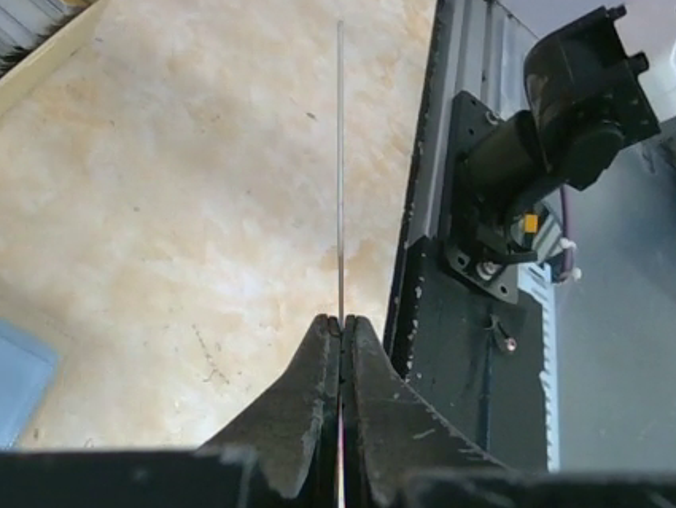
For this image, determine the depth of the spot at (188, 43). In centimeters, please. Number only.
41.4
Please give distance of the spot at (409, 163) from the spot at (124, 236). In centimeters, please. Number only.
24.3
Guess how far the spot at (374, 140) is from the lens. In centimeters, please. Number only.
48.9
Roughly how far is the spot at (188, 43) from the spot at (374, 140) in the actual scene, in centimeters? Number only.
14.6
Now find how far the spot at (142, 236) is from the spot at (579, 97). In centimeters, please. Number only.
26.6
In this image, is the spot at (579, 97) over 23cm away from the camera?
Yes.
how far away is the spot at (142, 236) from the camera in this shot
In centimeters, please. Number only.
33.1
